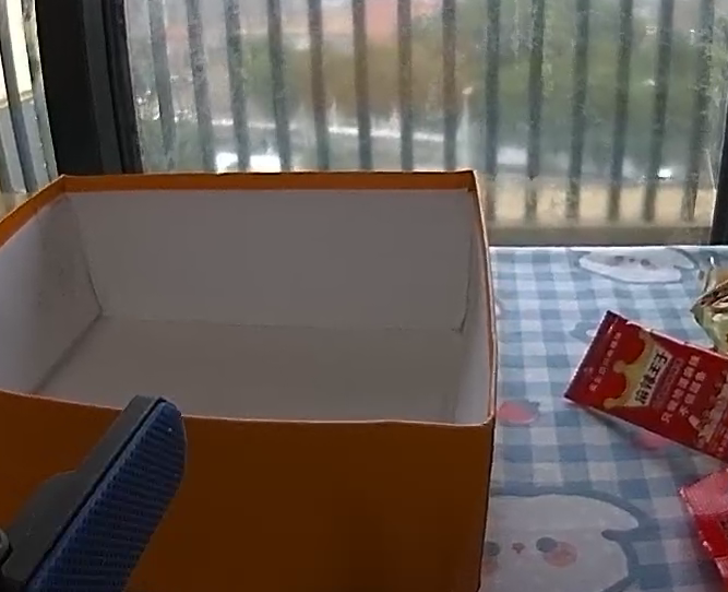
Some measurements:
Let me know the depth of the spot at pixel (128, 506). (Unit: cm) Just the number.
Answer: 9.1
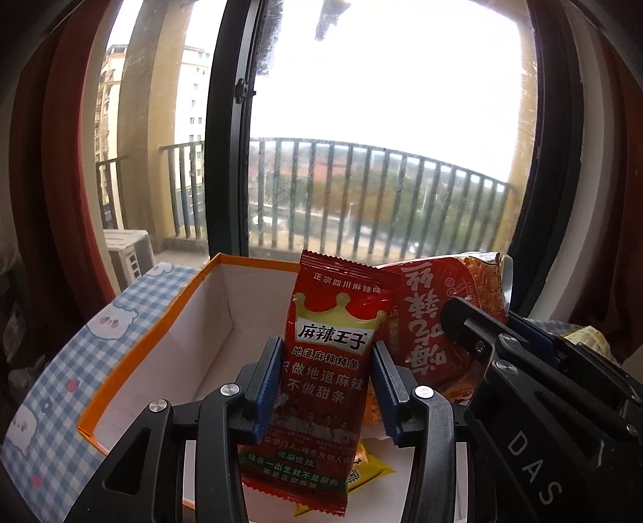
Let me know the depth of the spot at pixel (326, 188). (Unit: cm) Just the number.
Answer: 54.4
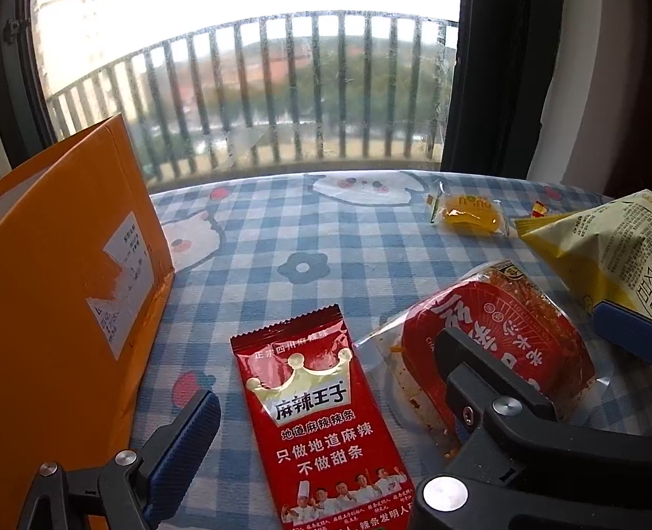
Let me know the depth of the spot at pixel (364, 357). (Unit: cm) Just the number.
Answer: 14.7
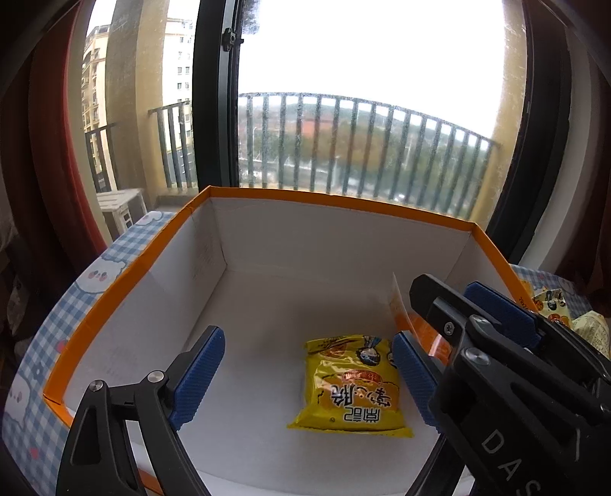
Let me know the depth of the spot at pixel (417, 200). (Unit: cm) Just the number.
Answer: 53.7
